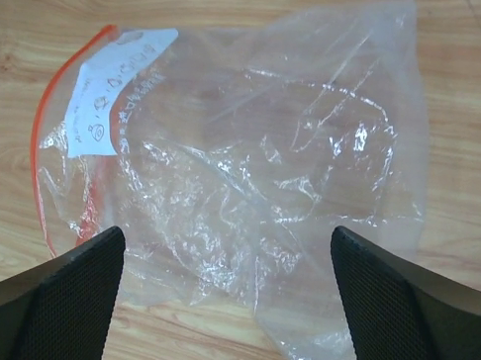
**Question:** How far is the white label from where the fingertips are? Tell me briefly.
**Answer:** Close to 0.159 m.

